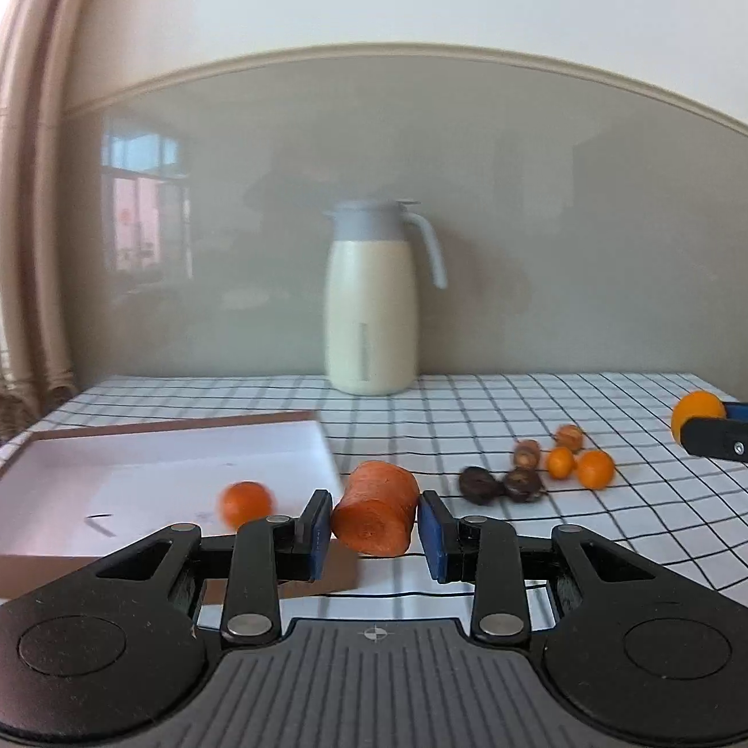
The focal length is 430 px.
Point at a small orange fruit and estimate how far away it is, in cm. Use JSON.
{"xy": [595, 466], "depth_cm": 35.7}
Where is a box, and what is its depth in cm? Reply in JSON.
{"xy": [74, 494], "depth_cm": 33.8}
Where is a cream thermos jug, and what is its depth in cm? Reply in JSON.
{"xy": [371, 292], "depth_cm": 55.7}
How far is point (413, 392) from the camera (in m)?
0.619
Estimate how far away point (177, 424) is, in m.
0.407
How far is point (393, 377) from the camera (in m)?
0.600
